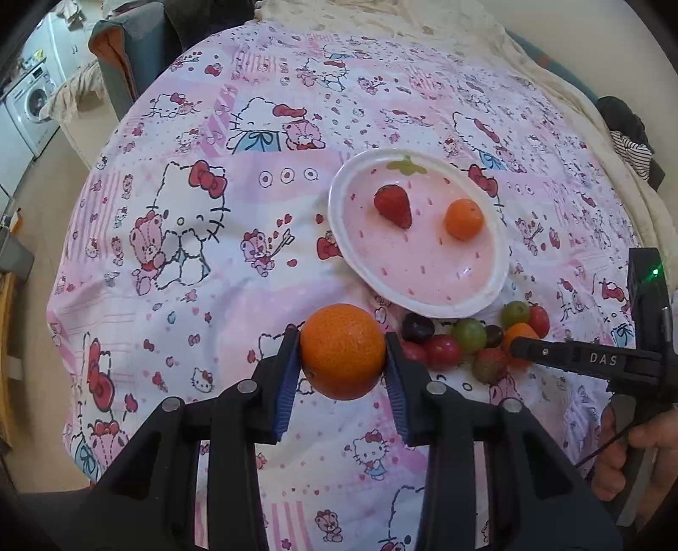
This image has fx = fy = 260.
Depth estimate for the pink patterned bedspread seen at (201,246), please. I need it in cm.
About 20.5 cm
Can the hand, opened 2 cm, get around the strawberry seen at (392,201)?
Nope
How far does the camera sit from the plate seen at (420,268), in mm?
About 242 mm
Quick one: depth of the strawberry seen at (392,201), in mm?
About 237 mm
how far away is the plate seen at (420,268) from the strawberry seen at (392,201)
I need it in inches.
About 2.7 in
